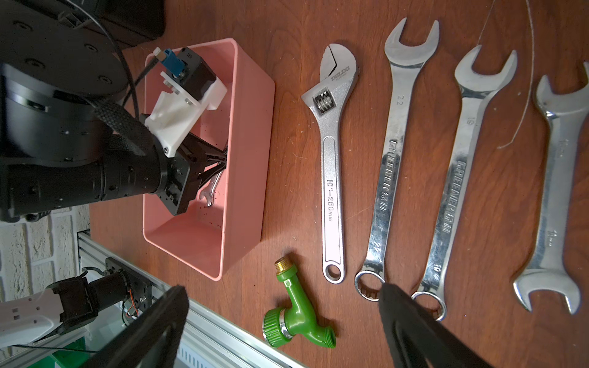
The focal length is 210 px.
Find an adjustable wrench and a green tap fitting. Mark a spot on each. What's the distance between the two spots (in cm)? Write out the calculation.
Adjustable wrench: at (326, 97), depth: about 22.0 cm
Green tap fitting: at (285, 322), depth: about 25.0 cm
Offset across the image: about 24.7 cm
Depth offset = 25.0 - 22.0 = 3.0 cm
Total distance = sqrt(offset across the image^2 + depth offset^2) = sqrt(24.7^2 + 3.0^2) = 24.9 cm
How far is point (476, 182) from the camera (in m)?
0.174
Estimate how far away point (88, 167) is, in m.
0.165
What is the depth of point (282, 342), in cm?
25.0
